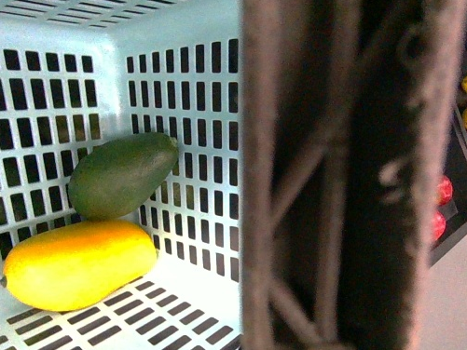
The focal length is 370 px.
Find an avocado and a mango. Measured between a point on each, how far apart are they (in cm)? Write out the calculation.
Avocado: pixel (122, 174), depth ≈ 27.0 cm
Mango: pixel (80, 263), depth ≈ 26.3 cm
Offset in the image plane ≈ 7.0 cm
Depth offset = 27.0 − 26.3 = 0.7 cm
Total distance = √(offset in the image plane² + depth offset²) = √(7.0² + 0.7²) = 7.0 cm
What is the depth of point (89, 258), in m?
0.267
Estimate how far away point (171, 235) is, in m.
0.318
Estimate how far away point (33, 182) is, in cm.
27.3
